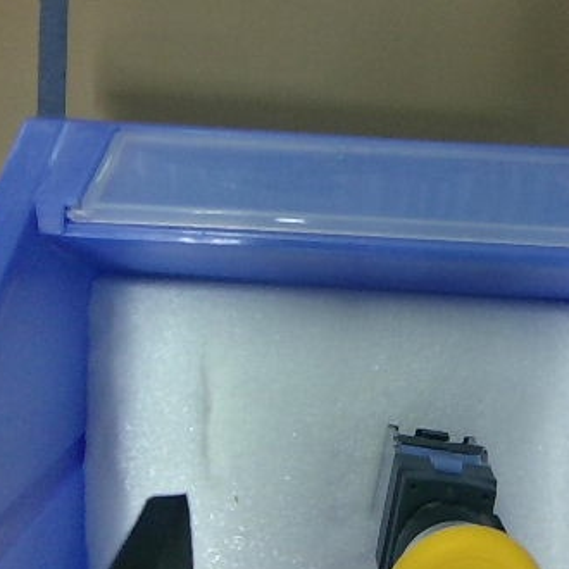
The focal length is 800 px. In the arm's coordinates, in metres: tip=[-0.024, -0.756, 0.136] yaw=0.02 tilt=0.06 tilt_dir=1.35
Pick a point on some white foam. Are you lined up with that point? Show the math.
White foam: pixel (328, 378)
Going straight down, the gripper lands at: (403, 386)
Gap right in the image ≈ -0.024 m
Gap up in the image ≈ 0.002 m
Image right, in the arm's axes = (cos(yaw), sin(yaw)) = (cos(0.02), sin(0.02)) = (1.000, 0.020)
Image up, in the arm's axes = (-sin(yaw), cos(yaw)) = (-0.020, 1.000)
Move = gap right × image right + gap up × image up = -0.024 × (1.000, 0.020) + 0.002 × (-0.020, 1.000) = (-0.024, 0.002) m
Goal = tip + move = (-0.024, -0.756) + (-0.024, 0.002) = (-0.048, -0.754) m
Distance to move = √((-0.024)² + 0.002²) = 0.024 m
Lined up (within 0.02 m)? 0.024 ≥ 0.02, so no
